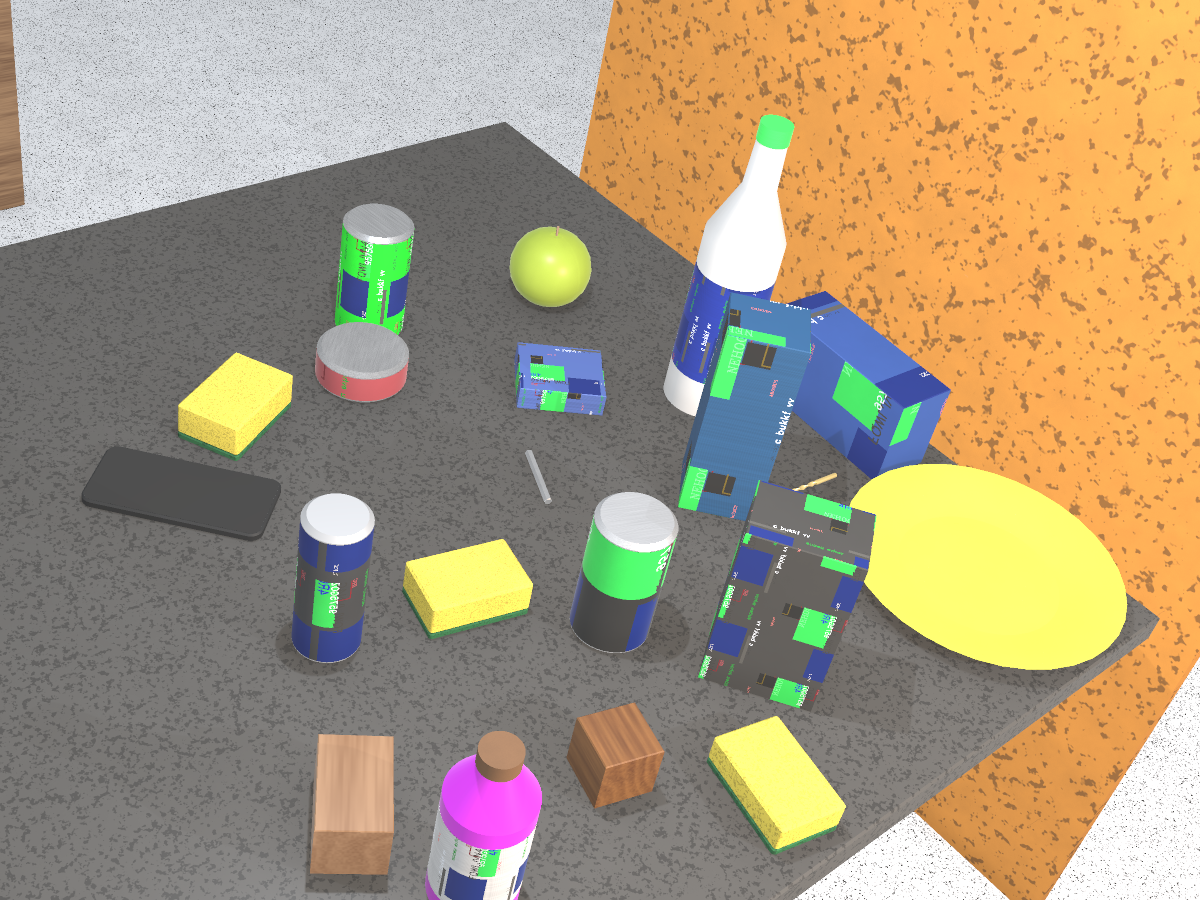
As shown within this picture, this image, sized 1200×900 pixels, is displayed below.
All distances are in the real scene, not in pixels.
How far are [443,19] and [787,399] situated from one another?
2393mm

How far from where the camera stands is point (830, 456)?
58.09 inches

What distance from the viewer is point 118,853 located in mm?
1013

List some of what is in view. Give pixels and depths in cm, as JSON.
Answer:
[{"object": "bottle", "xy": [731, 262], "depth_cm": 137.4}, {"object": "sponge", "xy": [775, 784], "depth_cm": 111.8}]

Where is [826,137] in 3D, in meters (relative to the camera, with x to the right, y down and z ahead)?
(0.251, -0.347, 1.699)

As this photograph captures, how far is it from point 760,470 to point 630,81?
0.747 metres

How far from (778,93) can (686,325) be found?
0.423 metres

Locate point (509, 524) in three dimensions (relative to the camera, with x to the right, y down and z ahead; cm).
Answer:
(-7.8, 6.4, 132.2)

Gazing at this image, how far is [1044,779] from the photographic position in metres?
1.764

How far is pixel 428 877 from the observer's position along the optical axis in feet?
3.353

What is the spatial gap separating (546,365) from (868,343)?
309mm

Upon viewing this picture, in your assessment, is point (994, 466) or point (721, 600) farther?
point (994, 466)

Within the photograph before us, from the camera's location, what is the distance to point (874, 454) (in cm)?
144.6

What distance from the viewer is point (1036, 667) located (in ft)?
4.177

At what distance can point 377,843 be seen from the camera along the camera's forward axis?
1.013 meters

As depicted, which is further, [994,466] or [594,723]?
[994,466]

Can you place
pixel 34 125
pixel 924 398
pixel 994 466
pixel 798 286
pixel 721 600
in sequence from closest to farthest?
1. pixel 721 600
2. pixel 924 398
3. pixel 994 466
4. pixel 798 286
5. pixel 34 125

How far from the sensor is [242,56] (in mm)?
3141
